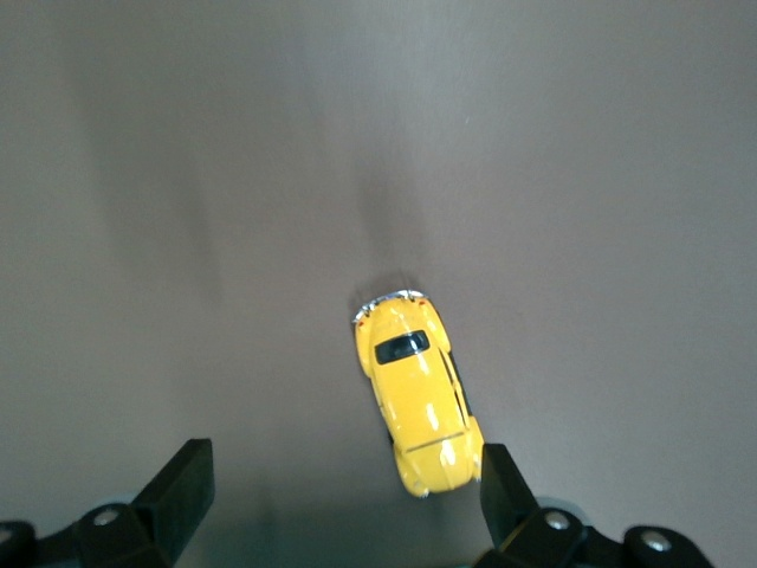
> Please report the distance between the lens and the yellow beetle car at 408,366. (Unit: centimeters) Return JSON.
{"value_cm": 21.2}
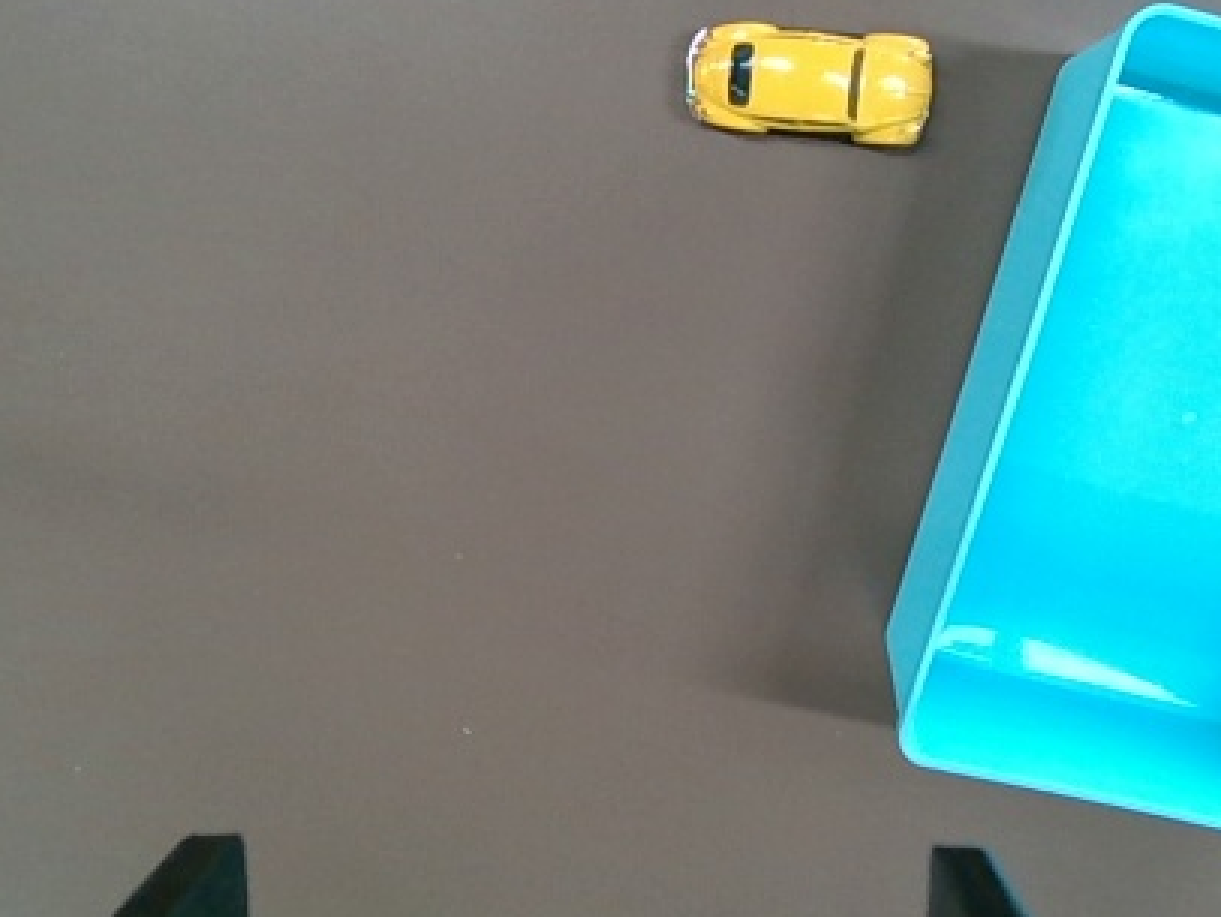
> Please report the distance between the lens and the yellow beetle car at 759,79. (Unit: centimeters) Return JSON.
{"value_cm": 50.1}
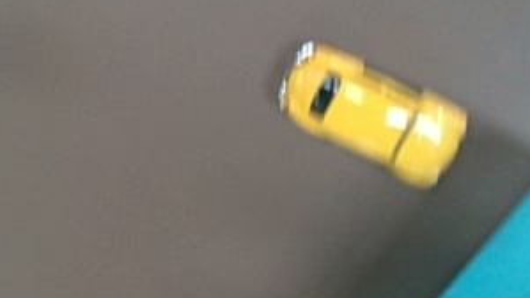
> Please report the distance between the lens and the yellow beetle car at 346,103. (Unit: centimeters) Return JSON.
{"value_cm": 37.9}
